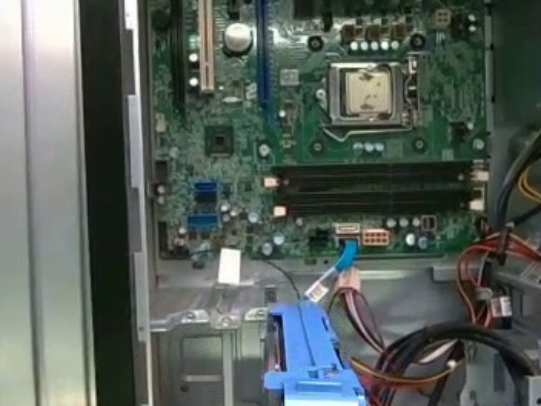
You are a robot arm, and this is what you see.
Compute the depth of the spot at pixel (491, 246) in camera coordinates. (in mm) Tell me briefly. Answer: 421 mm, roughly.
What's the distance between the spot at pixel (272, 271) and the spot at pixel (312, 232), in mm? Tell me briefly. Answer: ~41 mm
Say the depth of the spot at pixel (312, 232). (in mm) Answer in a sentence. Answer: The depth is 444 mm.
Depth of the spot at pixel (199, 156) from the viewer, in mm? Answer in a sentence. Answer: The camera is 446 mm from the spot at pixel (199, 156).
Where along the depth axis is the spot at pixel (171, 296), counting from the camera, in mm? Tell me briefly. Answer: Roughly 410 mm.
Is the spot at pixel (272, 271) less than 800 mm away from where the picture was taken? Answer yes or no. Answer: Yes
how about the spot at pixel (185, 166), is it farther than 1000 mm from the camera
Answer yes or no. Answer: No
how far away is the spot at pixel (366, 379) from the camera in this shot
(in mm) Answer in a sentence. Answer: I'd say 398 mm.
